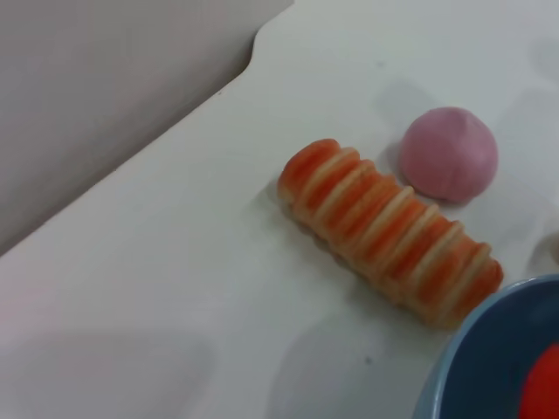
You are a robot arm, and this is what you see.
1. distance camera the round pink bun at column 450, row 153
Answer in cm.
33.7 cm
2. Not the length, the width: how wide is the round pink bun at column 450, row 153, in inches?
2.5 in
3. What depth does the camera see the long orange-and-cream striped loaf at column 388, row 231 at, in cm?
30.2 cm
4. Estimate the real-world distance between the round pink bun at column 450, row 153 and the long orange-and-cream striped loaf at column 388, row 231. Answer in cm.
7.5 cm
